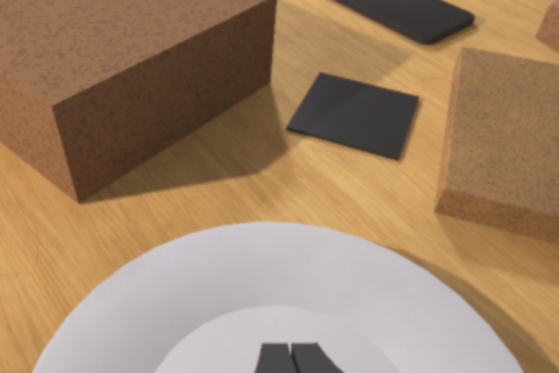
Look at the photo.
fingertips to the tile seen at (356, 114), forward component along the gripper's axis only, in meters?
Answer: ~0.258 m
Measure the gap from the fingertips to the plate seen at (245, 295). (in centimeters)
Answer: ~13.1 cm
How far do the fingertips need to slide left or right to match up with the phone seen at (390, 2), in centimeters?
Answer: right by 12.4 cm
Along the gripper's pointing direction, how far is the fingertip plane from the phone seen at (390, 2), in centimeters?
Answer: ~39.4 cm
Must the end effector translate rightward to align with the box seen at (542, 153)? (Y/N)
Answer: Y
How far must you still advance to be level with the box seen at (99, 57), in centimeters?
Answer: ~17.8 cm
